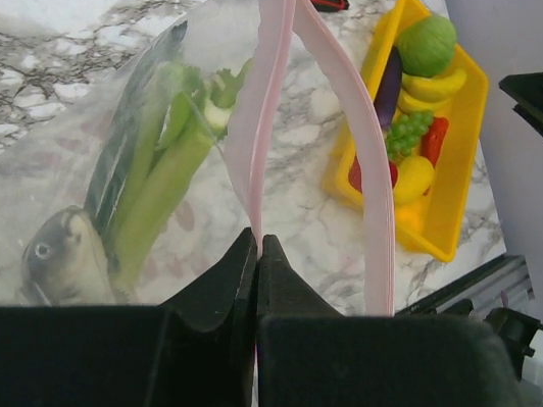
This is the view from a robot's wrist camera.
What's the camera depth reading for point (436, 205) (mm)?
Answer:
658 millimetres
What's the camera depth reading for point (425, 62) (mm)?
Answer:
611 millimetres
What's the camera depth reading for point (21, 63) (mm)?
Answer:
382 millimetres
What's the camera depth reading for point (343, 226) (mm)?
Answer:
575 millimetres
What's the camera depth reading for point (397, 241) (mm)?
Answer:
628 millimetres
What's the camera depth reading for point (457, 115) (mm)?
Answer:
721 millimetres
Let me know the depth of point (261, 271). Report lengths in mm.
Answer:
103 millimetres
